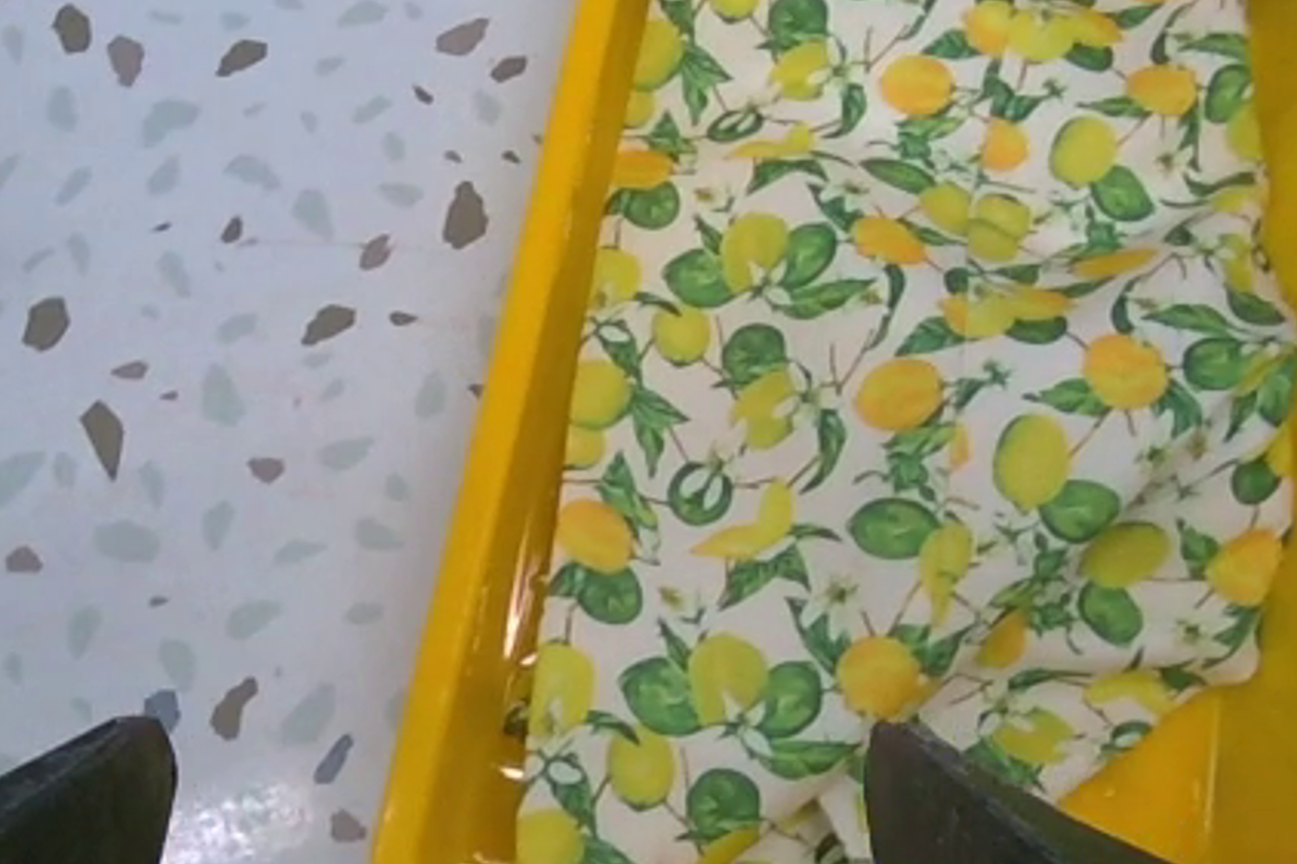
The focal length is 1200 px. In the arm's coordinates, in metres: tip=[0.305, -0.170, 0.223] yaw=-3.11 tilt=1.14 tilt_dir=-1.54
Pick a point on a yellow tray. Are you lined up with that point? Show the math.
Yellow tray: at (1261, 785)
Going straight down, the gripper lands at: (539, 835)
Gap right in the image ≈ 0.201 m
Gap up in the image ≈ 0.014 m
Image right, in the arm's axes = (cos(yaw), sin(yaw)) = (cos(-3.11), sin(-3.11)) = (-1.000, -0.032)
Image up, in the arm's axes = (-sin(yaw), cos(yaw)) = (0.032, -1.000)
Move = gap right × image right + gap up × image up = 0.201 × (-1.000, -0.032) + 0.014 × (0.032, -1.000) = (-0.201, -0.020) m
Target = tip + move = (0.305, -0.170) + (-0.201, -0.020) = (0.104, -0.190) m
Length of the move = √((-0.201)² + (-0.020)²) = 0.202 m
Lined up (within 0.02 m)? 0.202 ≥ 0.02, so no
